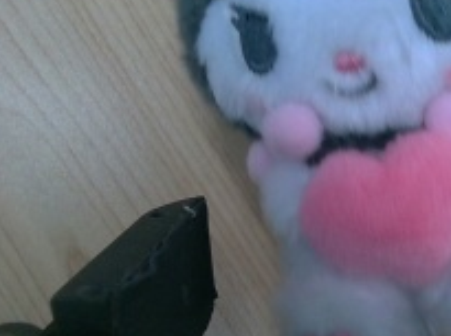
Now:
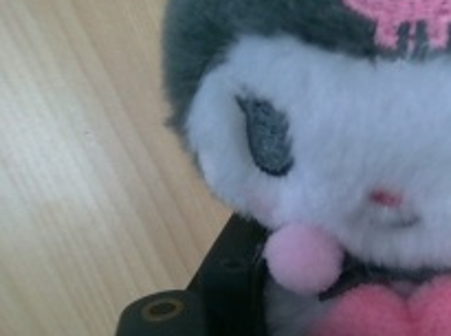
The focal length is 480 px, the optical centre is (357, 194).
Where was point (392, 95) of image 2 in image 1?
moved
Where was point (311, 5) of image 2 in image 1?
moved
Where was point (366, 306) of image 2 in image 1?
moved
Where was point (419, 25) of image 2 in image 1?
moved
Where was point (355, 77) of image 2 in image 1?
moved
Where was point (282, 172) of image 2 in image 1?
moved
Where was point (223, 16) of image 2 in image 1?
moved
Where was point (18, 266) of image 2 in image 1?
out of view
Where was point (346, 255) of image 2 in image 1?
moved
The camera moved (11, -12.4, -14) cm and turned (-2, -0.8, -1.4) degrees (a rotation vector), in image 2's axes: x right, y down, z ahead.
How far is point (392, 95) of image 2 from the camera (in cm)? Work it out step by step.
In image 1: it moved, so can't triangulate
Depth ~ 5.9 cm
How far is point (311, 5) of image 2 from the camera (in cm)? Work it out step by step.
In image 1: it moved, so can't triangulate
Depth ~ 5.8 cm
